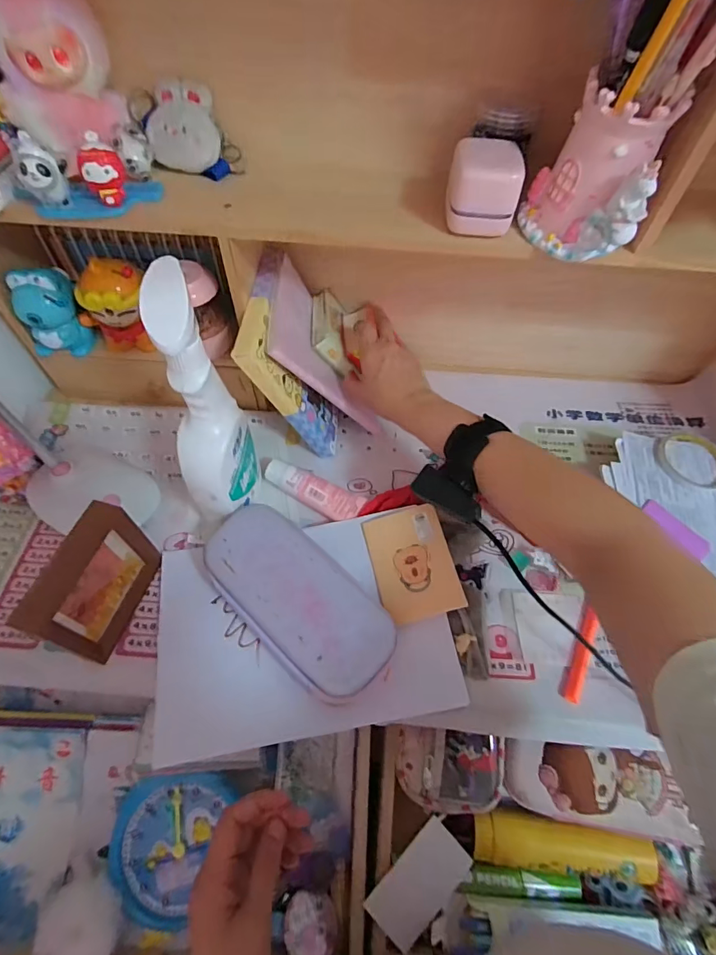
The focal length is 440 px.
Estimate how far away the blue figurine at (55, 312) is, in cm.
53.1
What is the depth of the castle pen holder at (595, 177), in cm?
36.5
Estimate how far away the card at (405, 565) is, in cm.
48.1
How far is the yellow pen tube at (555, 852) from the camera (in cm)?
43.8
